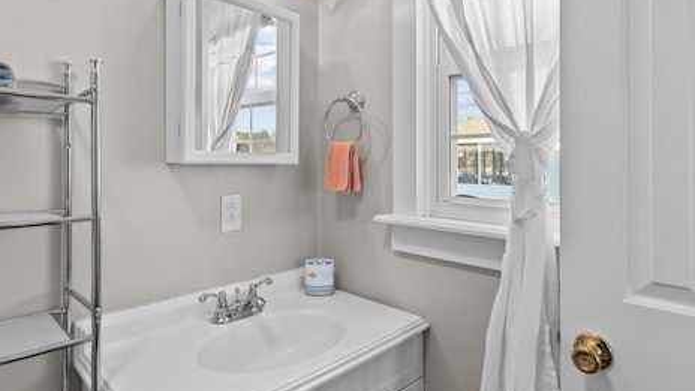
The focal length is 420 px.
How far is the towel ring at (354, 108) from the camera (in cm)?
163.7
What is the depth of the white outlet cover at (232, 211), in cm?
149.4
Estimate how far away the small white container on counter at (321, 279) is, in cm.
161.5
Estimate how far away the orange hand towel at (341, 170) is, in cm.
157.5
